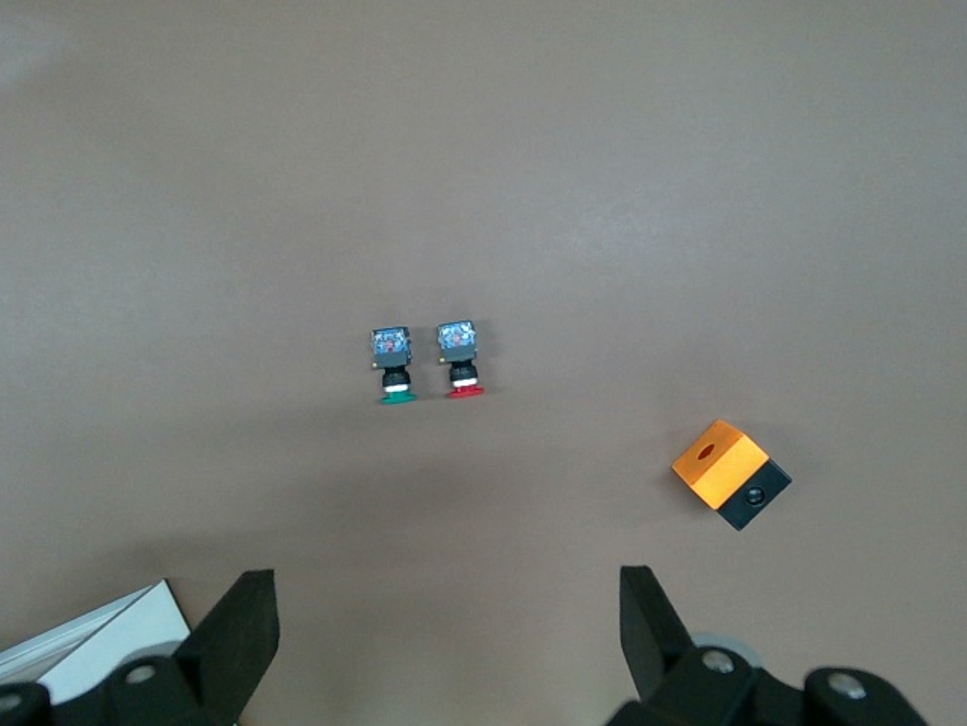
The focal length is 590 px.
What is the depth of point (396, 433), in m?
0.641
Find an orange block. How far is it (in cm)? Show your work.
Location: (719, 462)
Edge pixels: (693, 489), (746, 436)
Size in the image = sqrt((746 - 693)**2 + (489 - 436)**2) = 75 px
True size ~ 7.1 cm
Distance = focal length * true size / size in the image = 590 * 7.1 / 75 = 55.9 cm
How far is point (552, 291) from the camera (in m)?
0.615
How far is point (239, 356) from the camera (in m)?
0.640
